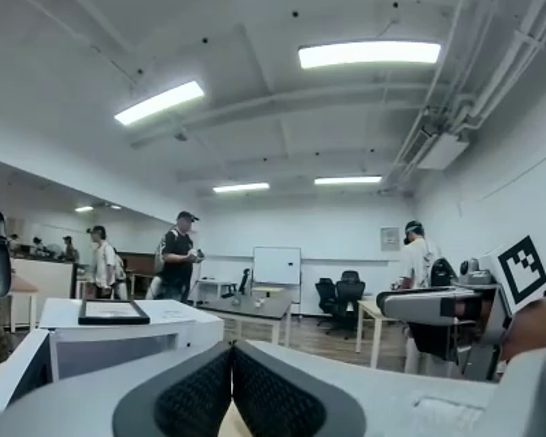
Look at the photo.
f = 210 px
Between the spot at pixel (211, 182) and the microwave seen at (133, 329), the one more in the foreground is the microwave seen at (133, 329).
The depth of the spot at pixel (263, 95) is two hundred ninety-one centimetres.
The actual distance between the spot at pixel (162, 52) and the microwave seen at (133, 329) is close to three hundred eleven centimetres.
Out of the spot at pixel (162, 52) and the spot at pixel (316, 293), closest to the camera is the spot at pixel (162, 52).
The range from the camera to the spot at pixel (311, 128) is three hundred fifty-six centimetres.
Measured in 3D, the distance from the spot at pixel (63, 122) to the spot at pixel (211, 182) is three hundred forty-three centimetres.
From the viewpoint of this photo, the spot at pixel (63, 122) is two hundred seven centimetres away.
The estimated depth of the spot at pixel (286, 110) from the camera is two hundred ninety-two centimetres.
